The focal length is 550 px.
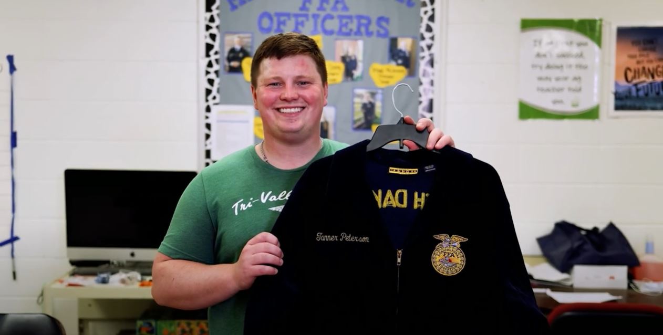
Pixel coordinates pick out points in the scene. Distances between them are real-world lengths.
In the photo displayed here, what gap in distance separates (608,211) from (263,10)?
6.76ft

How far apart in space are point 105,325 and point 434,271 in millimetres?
2057

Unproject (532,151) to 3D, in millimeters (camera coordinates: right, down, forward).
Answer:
(1043, -83, 2873)

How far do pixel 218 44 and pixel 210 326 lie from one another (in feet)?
5.69

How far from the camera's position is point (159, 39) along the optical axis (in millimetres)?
2828

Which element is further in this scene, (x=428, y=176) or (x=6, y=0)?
(x=6, y=0)

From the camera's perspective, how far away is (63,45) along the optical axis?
2824 millimetres

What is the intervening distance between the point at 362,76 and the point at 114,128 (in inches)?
51.2

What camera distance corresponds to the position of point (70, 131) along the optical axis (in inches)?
112

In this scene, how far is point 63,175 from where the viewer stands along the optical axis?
284 cm

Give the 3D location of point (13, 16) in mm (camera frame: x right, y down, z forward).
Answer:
(-1611, -766, 2809)

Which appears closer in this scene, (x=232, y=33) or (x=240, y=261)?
(x=240, y=261)

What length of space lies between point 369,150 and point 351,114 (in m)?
1.49

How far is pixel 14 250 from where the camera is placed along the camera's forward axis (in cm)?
288

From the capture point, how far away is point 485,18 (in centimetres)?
284

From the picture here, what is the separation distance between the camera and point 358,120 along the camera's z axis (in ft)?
9.39

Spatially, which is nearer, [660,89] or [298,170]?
[298,170]

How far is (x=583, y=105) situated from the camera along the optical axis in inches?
112

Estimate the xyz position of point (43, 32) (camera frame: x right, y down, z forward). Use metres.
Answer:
(-1.46, -0.69, 2.81)

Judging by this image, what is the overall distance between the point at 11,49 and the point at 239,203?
2.10 metres

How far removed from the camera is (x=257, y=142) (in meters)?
2.87
